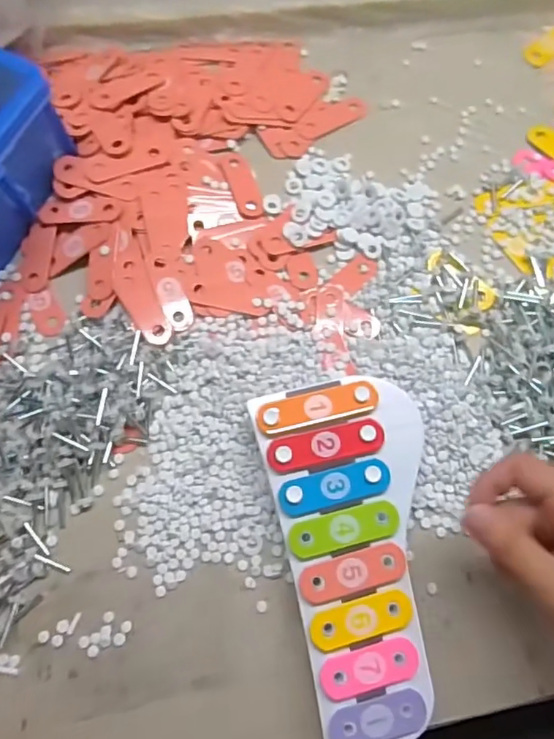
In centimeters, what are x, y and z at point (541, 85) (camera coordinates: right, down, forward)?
(25.4, -27.3, 49.7)

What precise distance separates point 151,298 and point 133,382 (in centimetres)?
6.8

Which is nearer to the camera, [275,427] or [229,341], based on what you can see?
[275,427]

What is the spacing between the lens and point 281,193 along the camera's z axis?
1.529 ft

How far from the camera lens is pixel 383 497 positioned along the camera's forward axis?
34.9 cm

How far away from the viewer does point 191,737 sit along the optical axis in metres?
0.350

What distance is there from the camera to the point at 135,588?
1.226 ft

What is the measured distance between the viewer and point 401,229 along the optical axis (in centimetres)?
44.6

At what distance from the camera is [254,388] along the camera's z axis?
0.406m

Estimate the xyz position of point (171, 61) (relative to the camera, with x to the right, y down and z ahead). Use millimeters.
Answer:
(-95, -281, 498)

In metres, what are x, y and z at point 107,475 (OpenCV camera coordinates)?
(-0.122, 0.078, 0.399)

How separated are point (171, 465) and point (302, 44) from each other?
0.409m

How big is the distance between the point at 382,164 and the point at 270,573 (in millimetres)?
354

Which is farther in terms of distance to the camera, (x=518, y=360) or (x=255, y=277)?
(x=255, y=277)

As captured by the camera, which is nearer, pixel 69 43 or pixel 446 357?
pixel 446 357

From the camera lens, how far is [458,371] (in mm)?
405

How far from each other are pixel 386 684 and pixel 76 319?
339 millimetres

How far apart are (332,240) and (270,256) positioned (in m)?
0.054

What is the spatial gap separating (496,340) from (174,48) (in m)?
0.397

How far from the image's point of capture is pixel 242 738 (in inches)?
13.64

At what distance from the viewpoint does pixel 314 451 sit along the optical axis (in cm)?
35.9
